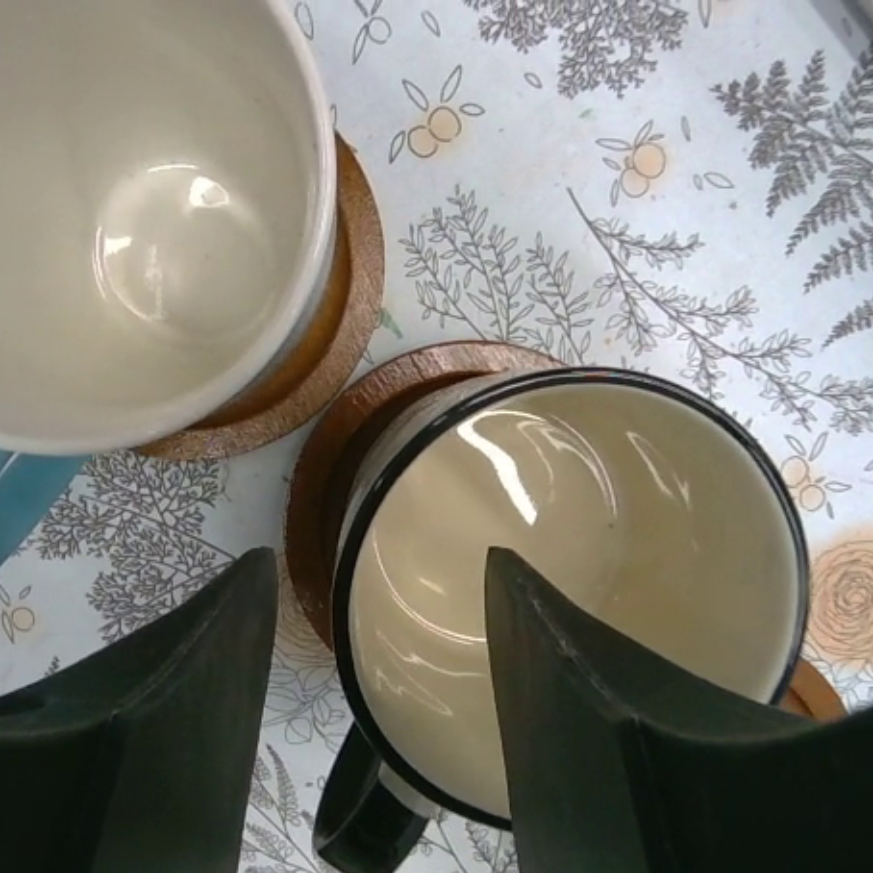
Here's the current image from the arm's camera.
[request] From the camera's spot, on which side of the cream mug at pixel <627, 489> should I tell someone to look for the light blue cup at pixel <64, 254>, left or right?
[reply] left
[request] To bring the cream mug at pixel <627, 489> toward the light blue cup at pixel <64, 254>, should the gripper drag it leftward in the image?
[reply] yes
